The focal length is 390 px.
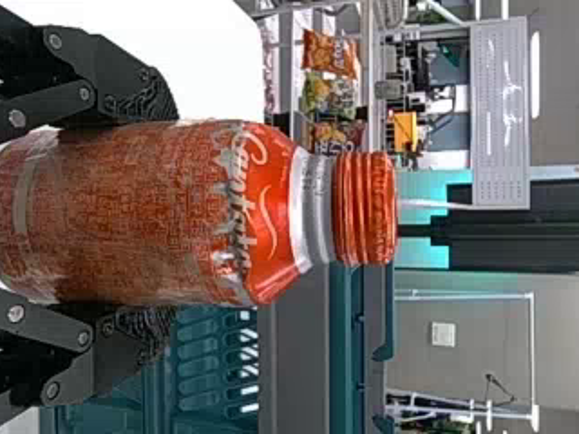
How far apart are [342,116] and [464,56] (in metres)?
6.668

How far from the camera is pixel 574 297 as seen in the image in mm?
1884

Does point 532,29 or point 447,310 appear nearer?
point 447,310

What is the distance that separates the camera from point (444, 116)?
7.959m

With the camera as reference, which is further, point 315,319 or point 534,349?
point 534,349

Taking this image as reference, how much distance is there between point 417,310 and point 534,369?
668 millimetres

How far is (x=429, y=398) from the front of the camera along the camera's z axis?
213.6cm

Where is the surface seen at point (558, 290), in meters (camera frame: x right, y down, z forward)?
(1.394, 0.381, 1.912)

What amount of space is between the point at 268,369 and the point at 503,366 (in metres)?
2.239

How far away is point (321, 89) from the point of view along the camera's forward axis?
59.14 inches

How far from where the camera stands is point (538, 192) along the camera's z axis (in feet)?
4.515

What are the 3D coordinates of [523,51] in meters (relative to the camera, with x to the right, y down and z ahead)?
(0.845, -0.599, 1.335)

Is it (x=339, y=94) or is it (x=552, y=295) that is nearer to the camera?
(x=339, y=94)

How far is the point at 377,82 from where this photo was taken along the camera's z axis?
1417 mm

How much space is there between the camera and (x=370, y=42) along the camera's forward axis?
135.2 cm

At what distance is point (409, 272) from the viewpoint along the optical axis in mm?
2198

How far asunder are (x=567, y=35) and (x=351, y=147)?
4.520m
